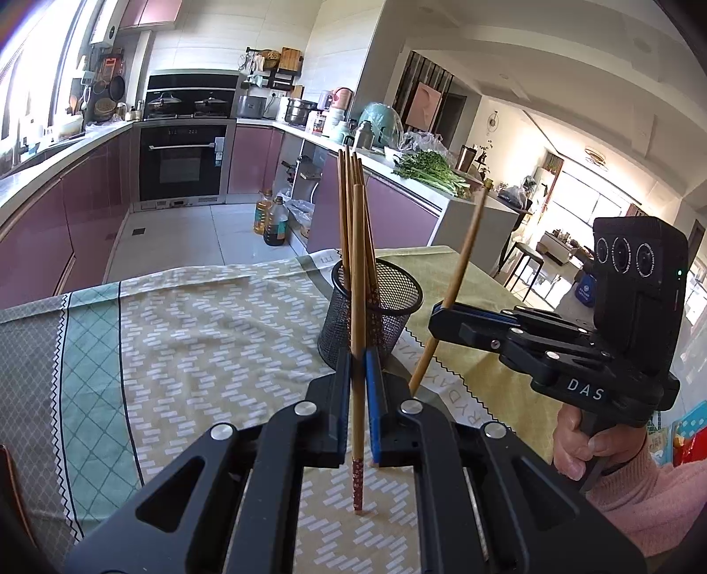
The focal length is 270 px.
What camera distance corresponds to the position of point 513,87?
259.5cm

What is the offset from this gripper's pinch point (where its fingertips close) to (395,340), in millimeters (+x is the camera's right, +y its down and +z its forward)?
(38, 18, 125)

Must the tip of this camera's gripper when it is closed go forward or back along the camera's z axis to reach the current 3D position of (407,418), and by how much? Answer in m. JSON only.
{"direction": "back", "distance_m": 0.059}

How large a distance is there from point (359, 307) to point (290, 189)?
185.7cm

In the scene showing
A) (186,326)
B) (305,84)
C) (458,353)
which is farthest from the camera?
(305,84)

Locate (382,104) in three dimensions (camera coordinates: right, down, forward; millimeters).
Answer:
(166, -1168, 1470)

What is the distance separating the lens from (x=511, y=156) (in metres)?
4.247

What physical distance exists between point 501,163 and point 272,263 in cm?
527.8

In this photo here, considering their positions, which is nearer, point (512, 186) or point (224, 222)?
point (224, 222)

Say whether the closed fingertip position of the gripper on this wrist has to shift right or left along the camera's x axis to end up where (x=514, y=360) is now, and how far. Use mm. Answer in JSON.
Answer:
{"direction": "right", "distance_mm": 79}

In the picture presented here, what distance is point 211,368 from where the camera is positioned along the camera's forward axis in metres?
0.222

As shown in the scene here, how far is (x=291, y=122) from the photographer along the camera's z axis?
1785mm

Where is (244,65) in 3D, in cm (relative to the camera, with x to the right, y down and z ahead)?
(-104.4, -205.2, 174.2)

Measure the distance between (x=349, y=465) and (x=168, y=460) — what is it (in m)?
0.148

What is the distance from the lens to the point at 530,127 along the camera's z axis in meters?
4.023

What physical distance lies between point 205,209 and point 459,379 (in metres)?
2.314

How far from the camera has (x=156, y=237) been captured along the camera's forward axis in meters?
1.496

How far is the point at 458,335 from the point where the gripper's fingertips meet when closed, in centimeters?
5.8

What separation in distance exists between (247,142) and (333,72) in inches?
35.72

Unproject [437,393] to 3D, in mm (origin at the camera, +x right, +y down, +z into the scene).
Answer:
(87, 116, 267)

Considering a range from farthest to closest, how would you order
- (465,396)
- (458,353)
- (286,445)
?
1. (458,353)
2. (465,396)
3. (286,445)

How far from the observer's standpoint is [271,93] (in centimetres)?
208.0

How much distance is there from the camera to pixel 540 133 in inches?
167.54

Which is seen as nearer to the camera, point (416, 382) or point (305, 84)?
point (416, 382)

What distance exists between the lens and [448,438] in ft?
0.201

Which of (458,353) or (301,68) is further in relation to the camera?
(301,68)

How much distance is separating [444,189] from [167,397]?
898 mm
